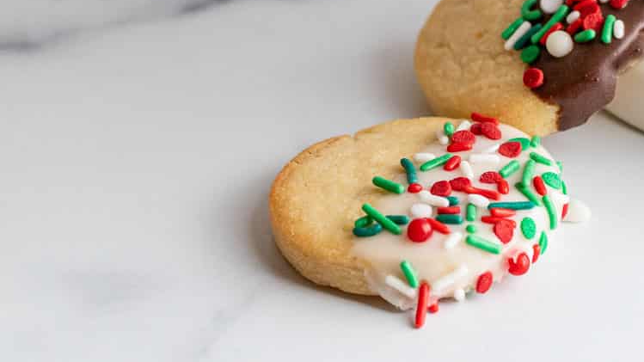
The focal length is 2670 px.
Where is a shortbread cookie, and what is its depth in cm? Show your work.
Position in the image: (421, 211)
Edges: (272, 223), (582, 205)
Apparent size = √((582 − 272)² + (223 − 205)²) = 311 px
True size ≈ 6.2 cm
Distance = focal length × true size / apparent size = 2670 × 6.2 / 311 = 53.2 cm
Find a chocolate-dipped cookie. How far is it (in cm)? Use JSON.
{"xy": [551, 23], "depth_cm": 55.9}
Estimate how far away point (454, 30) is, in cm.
57.7
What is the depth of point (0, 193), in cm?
55.7
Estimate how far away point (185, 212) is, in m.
0.55
